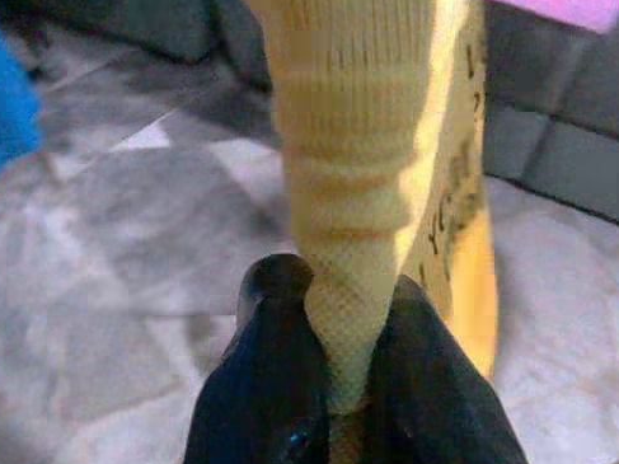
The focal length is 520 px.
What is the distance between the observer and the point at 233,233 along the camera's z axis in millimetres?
986

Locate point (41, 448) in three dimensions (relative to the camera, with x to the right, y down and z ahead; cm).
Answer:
(-39.8, 32.0, 73.2)

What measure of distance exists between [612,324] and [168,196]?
2.813ft

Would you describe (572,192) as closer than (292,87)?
No

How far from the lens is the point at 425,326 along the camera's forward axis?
0.220ft

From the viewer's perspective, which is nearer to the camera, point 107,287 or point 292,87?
point 292,87

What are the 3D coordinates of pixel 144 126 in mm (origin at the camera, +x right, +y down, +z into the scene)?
(-386, -246, 1196)

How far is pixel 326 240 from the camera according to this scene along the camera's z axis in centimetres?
6.6

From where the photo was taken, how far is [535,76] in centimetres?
86.9

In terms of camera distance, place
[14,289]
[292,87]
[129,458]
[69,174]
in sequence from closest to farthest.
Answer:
[292,87] → [129,458] → [14,289] → [69,174]

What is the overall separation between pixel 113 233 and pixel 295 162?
98.7cm

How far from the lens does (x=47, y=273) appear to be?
91.8cm

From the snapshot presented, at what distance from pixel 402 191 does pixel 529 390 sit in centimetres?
86.2

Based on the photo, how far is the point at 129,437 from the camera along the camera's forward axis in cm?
73.8

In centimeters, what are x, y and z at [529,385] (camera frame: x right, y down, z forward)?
(35.2, 24.7, 81.9)

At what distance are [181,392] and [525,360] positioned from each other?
56.0 centimetres

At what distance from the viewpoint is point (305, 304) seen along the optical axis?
0.068 m

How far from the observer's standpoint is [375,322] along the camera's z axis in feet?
0.218

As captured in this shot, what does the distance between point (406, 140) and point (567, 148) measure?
3.237 feet

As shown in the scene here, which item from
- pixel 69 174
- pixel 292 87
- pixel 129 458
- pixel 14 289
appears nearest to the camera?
pixel 292 87

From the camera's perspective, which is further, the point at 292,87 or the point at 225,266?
the point at 225,266

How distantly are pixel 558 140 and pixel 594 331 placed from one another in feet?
1.111

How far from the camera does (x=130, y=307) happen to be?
0.878m
